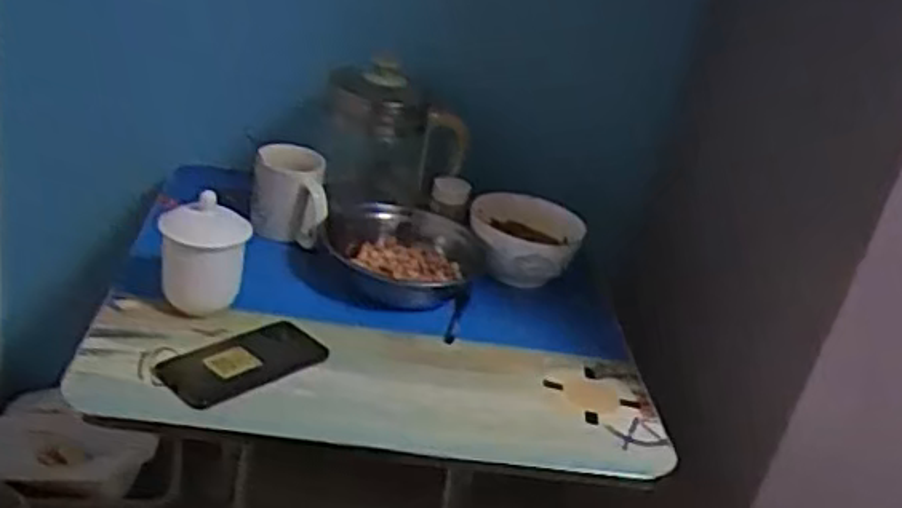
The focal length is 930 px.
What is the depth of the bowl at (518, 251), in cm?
114.1
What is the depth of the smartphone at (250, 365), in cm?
88.3
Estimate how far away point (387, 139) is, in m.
1.092
